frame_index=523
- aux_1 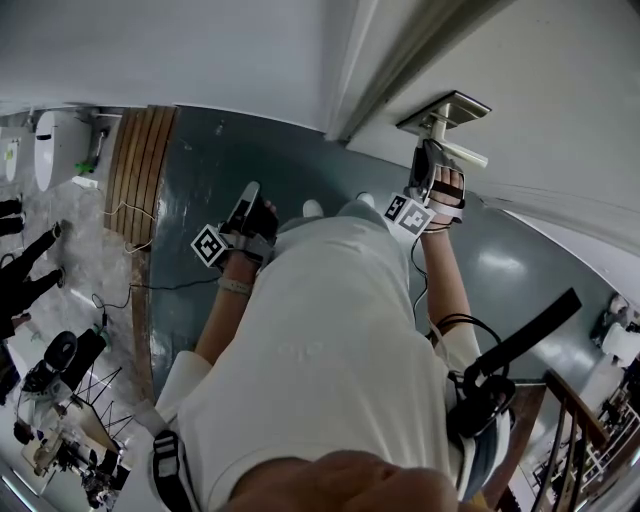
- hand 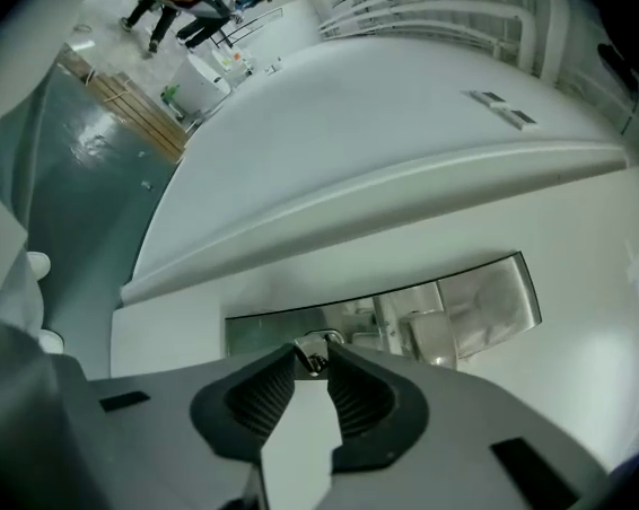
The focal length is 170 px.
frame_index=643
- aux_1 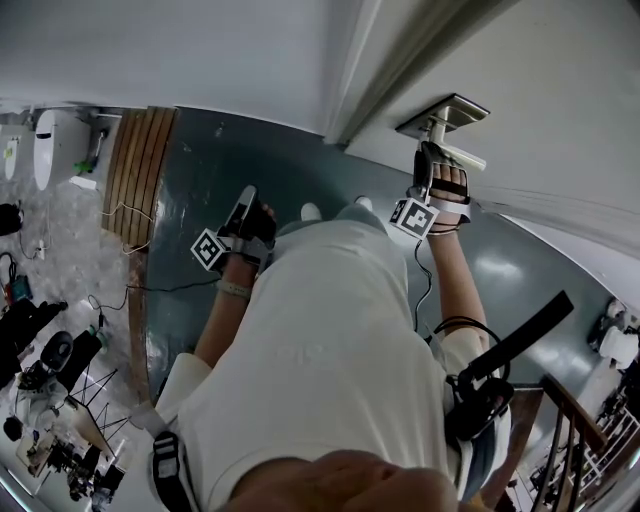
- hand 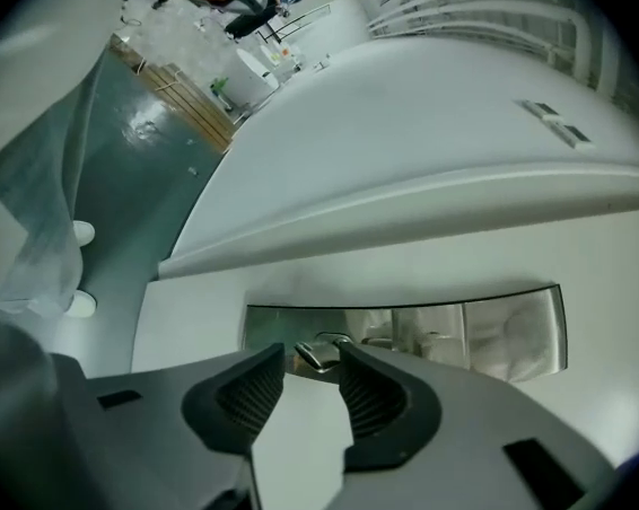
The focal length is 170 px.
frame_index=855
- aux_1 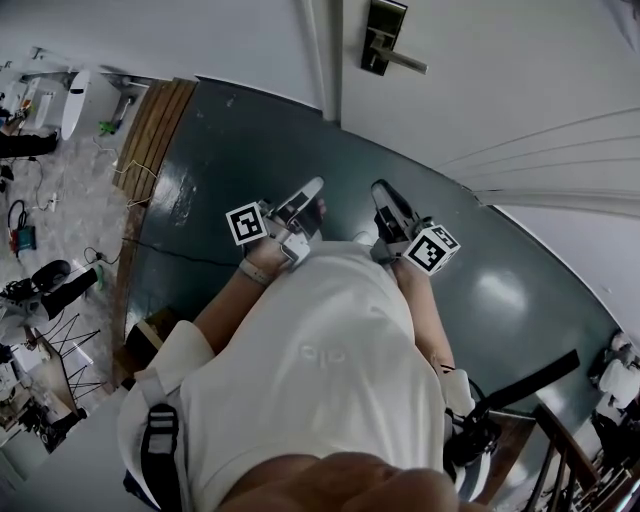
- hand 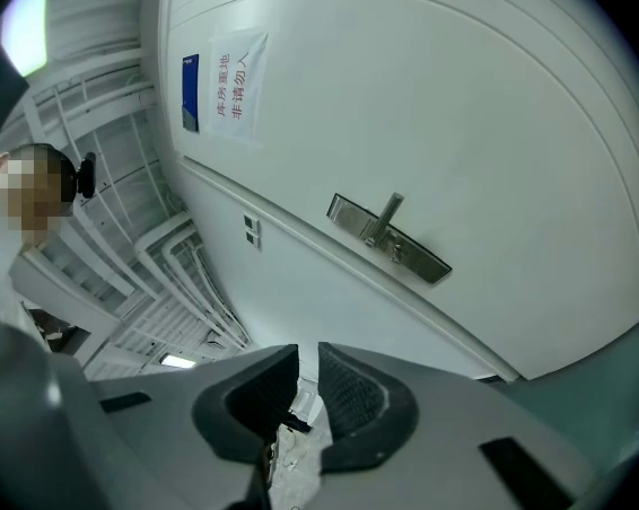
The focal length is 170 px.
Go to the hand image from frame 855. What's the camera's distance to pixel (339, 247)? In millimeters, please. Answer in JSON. {"result_mm": 589}
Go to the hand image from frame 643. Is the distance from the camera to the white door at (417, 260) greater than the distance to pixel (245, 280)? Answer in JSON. {"result": false}
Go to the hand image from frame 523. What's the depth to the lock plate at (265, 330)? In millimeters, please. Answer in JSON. {"result_mm": 174}
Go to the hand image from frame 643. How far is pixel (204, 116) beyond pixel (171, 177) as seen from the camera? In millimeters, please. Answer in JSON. {"result_mm": 280}
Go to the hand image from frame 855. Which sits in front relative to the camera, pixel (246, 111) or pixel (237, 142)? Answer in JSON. {"result": "pixel (246, 111)"}
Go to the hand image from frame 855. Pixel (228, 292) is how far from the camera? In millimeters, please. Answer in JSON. {"result_mm": 2060}
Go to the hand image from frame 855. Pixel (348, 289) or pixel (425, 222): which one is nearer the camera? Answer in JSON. {"result": "pixel (425, 222)"}
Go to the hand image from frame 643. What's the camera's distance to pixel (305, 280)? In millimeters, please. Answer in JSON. {"result_mm": 202}
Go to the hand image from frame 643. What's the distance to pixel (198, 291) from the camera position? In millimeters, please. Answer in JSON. {"result_mm": 312}
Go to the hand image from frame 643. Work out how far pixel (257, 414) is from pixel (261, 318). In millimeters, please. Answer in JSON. {"result_mm": 137}
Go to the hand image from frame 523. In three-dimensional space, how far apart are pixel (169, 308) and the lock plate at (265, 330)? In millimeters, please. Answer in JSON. {"result_mm": 251}
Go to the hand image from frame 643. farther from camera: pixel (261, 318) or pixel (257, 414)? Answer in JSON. {"result": "pixel (261, 318)"}
